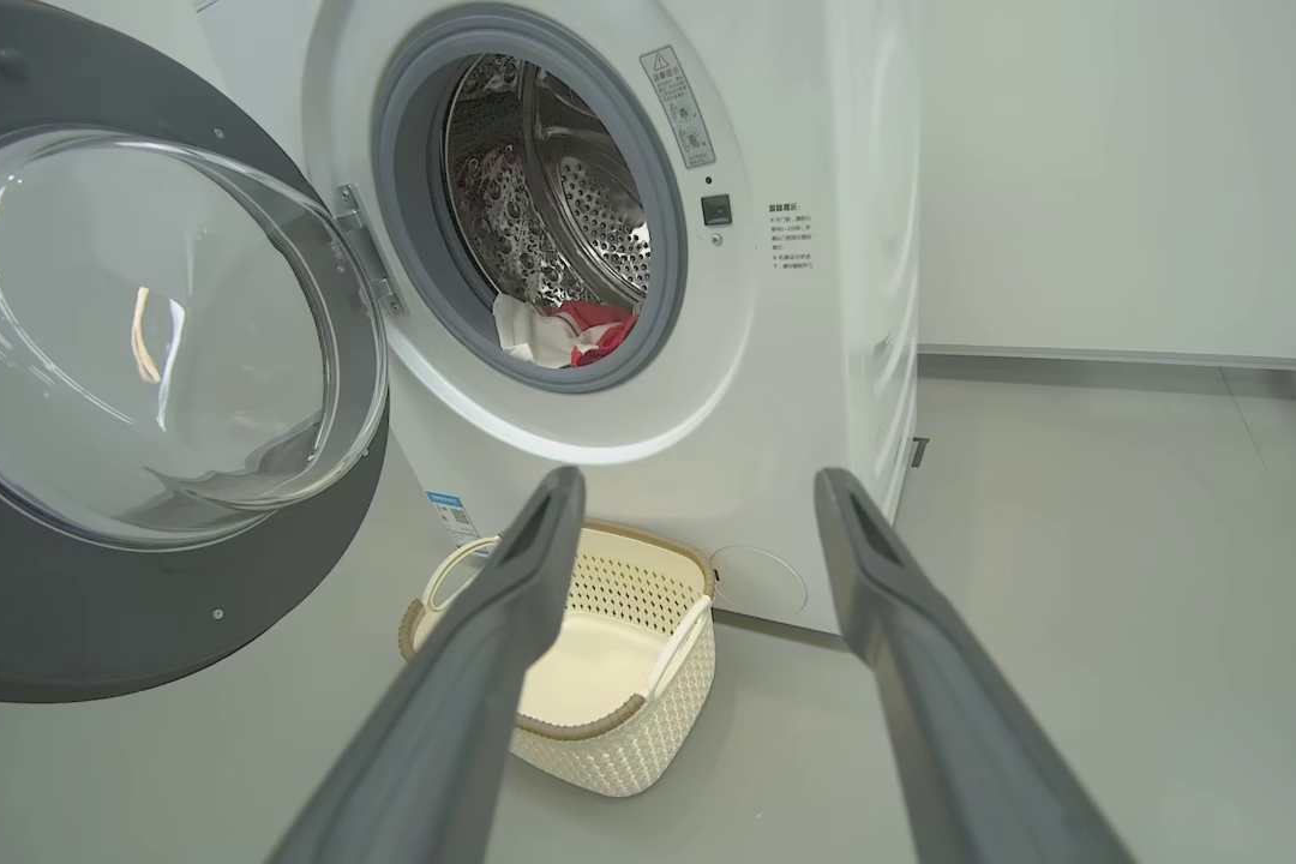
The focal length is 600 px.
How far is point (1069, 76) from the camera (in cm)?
75.8
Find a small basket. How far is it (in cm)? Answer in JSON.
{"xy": [636, 649], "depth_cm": 71.1}
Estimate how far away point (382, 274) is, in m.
0.624
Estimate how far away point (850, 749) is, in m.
0.566
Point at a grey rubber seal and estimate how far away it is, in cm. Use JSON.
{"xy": [471, 31], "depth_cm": 44.3}
